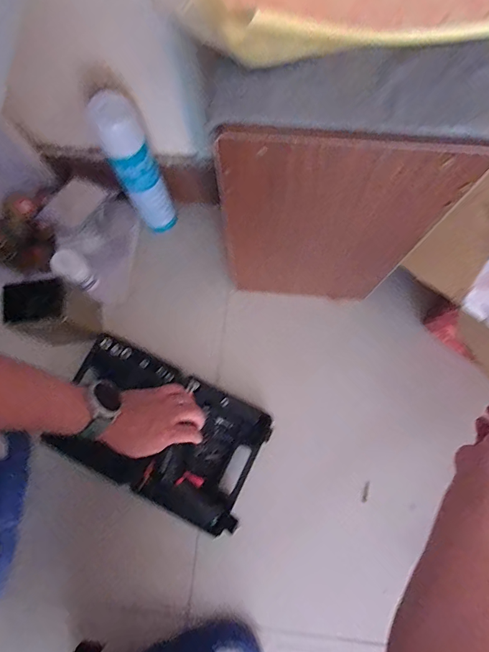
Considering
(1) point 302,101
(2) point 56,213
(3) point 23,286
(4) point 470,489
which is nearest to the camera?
(1) point 302,101

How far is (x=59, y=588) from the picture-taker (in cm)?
62.2

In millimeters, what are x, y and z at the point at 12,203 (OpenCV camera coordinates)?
(-421, -222, 709)

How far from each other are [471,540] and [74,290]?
0.630m

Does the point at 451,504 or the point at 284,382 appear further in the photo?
the point at 284,382

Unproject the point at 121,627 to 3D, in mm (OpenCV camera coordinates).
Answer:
(-190, 467, 606)

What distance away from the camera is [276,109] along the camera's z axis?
0.327 meters

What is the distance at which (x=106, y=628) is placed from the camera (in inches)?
23.81

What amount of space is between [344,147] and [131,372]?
0.512m

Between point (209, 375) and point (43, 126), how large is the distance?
50.0 cm

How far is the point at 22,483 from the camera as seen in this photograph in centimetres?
64.9

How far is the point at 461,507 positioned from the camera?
402 millimetres

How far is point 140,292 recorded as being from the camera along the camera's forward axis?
0.734 m

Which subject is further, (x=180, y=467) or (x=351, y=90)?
(x=180, y=467)

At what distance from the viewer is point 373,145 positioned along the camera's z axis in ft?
1.070

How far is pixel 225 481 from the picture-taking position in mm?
639

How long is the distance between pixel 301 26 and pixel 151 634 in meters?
0.779

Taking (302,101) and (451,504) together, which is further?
(451,504)

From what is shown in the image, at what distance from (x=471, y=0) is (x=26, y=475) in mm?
815

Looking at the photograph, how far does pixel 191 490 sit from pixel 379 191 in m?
0.517

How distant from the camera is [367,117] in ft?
1.067

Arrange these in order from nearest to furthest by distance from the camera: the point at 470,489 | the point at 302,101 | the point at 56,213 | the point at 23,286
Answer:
the point at 302,101 → the point at 470,489 → the point at 23,286 → the point at 56,213

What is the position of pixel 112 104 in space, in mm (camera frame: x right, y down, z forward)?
(-167, -282, 497)
